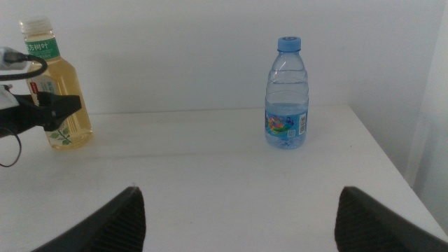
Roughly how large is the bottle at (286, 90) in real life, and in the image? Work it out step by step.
Actual size ≈ 16.9 cm
Edge pixels: (285, 148), (288, 36)
Size in the image = √((288 − 285)² + (148 − 36)²) = 112 px
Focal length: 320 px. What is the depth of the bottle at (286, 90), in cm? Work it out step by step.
Distance from the camera = focal length × actual size / size in the image = 320 × 16.9 / 112 = 48.3 cm
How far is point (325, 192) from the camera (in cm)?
41.0
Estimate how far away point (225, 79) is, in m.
0.635
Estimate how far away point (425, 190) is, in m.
0.647
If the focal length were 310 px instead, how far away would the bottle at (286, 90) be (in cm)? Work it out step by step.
Distance from the camera = focal length × actual size / size in the image = 310 × 16.9 / 112 = 46.8 cm
